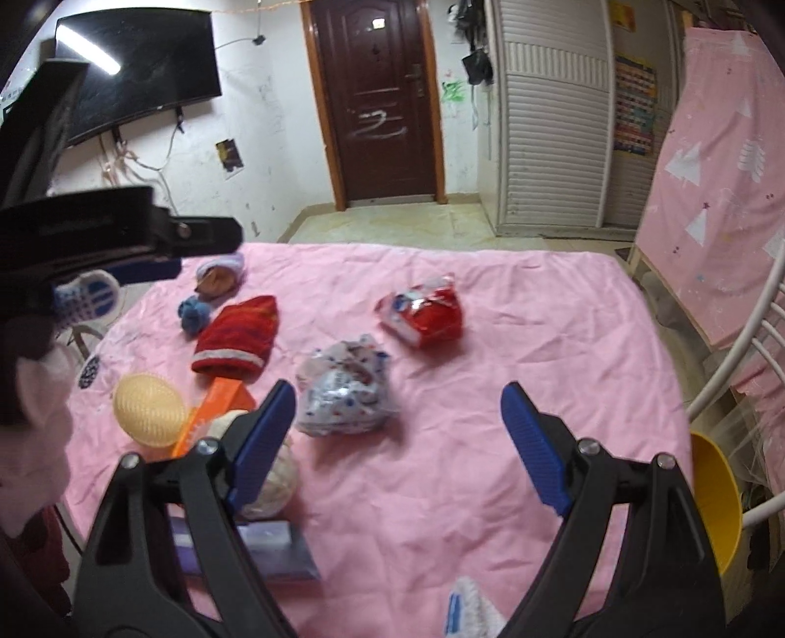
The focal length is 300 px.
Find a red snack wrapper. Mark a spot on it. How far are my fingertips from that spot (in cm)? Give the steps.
Where the fingertips would meet: pixel (399, 393), depth ≈ 12.9 cm
Red snack wrapper: pixel (423, 315), depth ≈ 19.4 cm
Ahead = object depth - fingertip depth = 19.4 - 12.9 = 6.5 cm
Right of the fingertips ≈ 1.6 cm
Down from the fingertips ≈ -3.3 cm
Distance = √(ahead² + right² + down²) = √(6.5² + 1.6² + (-3.3)²) = 7.5 cm
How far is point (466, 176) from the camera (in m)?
2.170
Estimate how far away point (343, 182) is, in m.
2.295
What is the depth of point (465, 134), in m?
1.927
